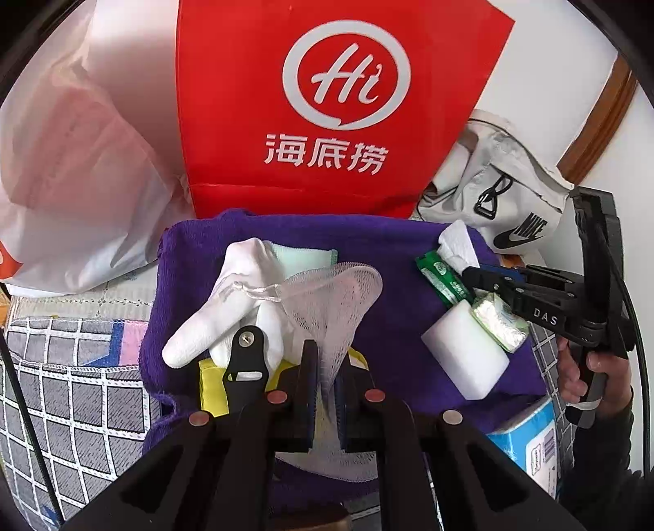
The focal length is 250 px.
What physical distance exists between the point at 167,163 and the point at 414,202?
24.1cm

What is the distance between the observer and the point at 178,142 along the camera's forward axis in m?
0.156

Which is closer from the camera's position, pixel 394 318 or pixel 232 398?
pixel 232 398

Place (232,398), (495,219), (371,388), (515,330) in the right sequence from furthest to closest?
1. (495,219)
2. (515,330)
3. (232,398)
4. (371,388)

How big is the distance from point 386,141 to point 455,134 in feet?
0.222

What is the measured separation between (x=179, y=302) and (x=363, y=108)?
187 millimetres

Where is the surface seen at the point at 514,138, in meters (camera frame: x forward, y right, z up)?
(0.181, 0.211, 0.161)

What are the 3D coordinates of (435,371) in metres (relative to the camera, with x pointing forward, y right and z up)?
(0.199, 0.101, -0.078)

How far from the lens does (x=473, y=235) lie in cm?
26.0

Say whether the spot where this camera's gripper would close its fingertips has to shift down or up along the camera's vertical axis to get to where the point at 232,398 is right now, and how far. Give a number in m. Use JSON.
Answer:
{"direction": "down", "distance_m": 0.025}

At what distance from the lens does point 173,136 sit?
0.152 meters

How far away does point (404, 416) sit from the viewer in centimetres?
6.6

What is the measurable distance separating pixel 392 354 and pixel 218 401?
140 millimetres

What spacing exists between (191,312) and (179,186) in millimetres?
123

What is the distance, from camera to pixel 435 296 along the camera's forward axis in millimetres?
241

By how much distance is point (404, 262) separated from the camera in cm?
25.2

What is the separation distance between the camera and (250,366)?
130 mm

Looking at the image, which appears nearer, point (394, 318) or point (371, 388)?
point (371, 388)

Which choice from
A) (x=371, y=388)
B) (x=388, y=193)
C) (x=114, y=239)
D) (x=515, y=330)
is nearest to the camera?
(x=371, y=388)

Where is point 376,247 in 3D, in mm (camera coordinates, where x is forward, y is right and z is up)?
(244, 53, 36)

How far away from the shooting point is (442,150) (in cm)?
18.2

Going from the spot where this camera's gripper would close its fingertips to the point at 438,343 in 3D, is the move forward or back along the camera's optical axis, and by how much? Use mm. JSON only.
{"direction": "forward", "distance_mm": 60}

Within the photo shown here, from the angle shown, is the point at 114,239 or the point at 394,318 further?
the point at 394,318

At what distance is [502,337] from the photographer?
0.169 meters

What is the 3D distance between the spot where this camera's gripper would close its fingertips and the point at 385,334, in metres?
0.093

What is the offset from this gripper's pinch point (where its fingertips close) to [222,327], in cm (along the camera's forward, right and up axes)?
(0.1, -5.6, 1.0)

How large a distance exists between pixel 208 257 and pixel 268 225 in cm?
5.6
